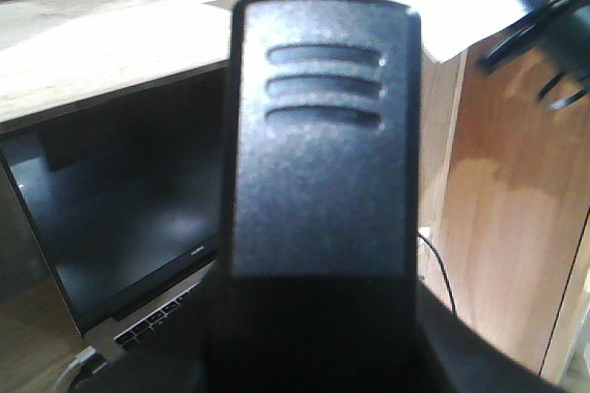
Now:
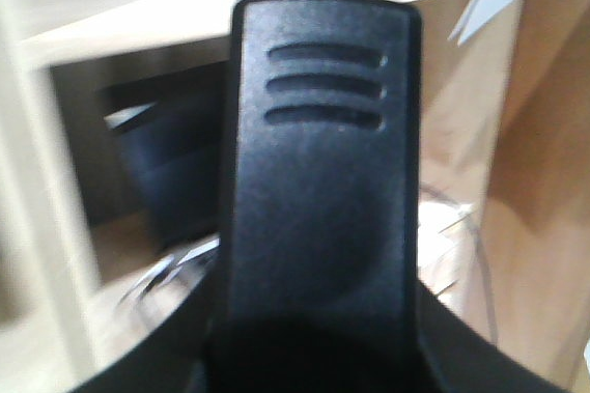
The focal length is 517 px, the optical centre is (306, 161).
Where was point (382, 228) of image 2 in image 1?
moved
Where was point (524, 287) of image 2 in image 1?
[484, 299]
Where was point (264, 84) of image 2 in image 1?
moved
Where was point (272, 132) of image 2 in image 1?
moved
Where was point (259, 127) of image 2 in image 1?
moved
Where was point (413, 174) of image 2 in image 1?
on the gripper
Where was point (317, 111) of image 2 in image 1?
moved
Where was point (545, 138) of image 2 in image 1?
[498, 146]
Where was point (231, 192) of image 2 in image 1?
on the gripper
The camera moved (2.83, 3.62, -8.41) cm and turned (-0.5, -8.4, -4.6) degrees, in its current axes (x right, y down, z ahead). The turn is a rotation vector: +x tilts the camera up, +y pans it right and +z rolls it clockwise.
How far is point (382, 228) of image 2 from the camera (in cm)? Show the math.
In image 1: it moved, so can't triangulate
Depth by eye ≈ 8.7 cm
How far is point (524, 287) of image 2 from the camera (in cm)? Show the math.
In image 1: (484, 299)
Lens distortion: small
Without the rotation = (484, 299) rotated by (0.5, 8.4, 4.6) degrees = (561, 321)
Disparity in x = 561 - 524 = 37 px
Pixels from centre = 561 - 306 = 255 px
Depth = (focal length * move right - pixels from centre * move ahead) / disparity = (517 * 2.83 - 255 * (-8.41)) / 37 = (1463.11 - (-2144.55)) / 37 = 3607.66 / 37 = 97.5 cm
